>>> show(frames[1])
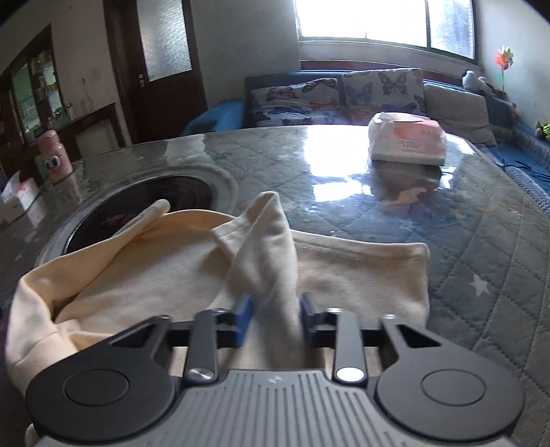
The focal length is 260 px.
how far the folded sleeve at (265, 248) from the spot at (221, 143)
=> 37.2 cm or so.
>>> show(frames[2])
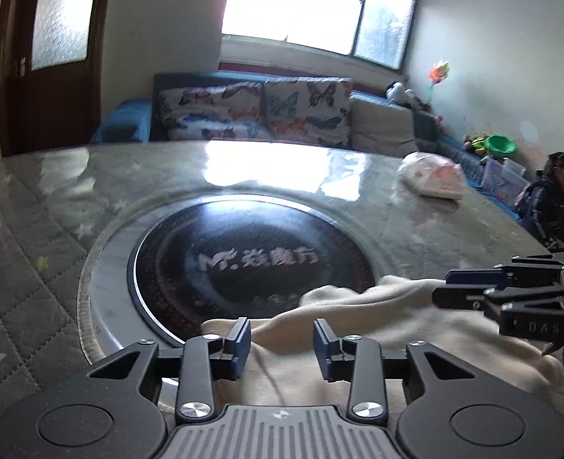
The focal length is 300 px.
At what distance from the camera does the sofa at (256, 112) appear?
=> Maybe 170.5 cm.
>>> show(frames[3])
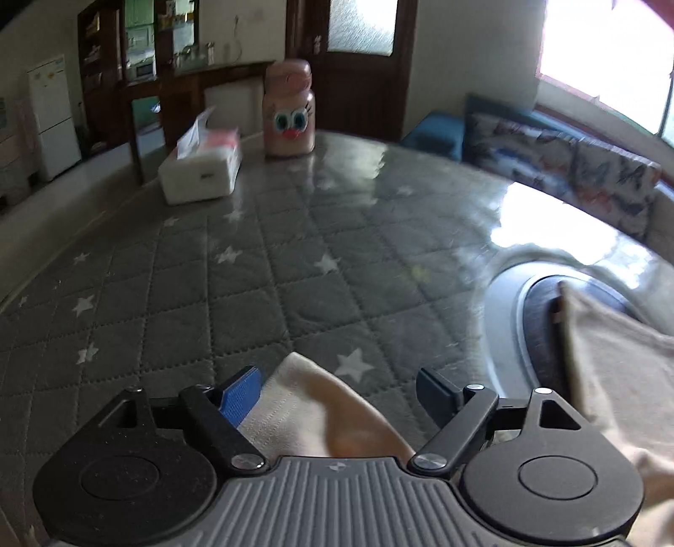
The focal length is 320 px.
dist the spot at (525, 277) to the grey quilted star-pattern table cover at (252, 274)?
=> About 25.9 cm.
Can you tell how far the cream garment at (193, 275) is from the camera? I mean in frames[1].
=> I'd say 20.1 cm.
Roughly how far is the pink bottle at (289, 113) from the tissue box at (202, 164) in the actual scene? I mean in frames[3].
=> Somewhere around 16.4 cm.
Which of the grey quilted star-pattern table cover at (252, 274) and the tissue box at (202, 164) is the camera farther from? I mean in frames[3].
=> That would be the tissue box.
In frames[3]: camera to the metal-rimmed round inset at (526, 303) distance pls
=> I'd estimate 24.8 cm.
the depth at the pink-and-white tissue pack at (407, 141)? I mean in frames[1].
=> Estimated at 31.8 cm.
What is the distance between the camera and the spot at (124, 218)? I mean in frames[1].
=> 30.4 cm from the camera.
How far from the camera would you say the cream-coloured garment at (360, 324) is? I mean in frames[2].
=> Around 19.5 cm.
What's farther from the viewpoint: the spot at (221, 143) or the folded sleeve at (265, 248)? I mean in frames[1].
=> The more distant is the spot at (221, 143).
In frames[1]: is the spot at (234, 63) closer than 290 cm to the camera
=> Yes
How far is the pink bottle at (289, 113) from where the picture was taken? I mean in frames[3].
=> Depth: 39.1 cm.
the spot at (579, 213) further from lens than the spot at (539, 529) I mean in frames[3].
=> Yes
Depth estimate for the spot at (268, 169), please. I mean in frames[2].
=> 45.6 cm.
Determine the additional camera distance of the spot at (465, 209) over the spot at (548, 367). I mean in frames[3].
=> 15.9 cm behind.
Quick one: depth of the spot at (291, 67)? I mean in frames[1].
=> Depth: 161.2 cm.
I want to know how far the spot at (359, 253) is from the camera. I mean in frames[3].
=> The camera is 27.7 cm from the spot at (359, 253).
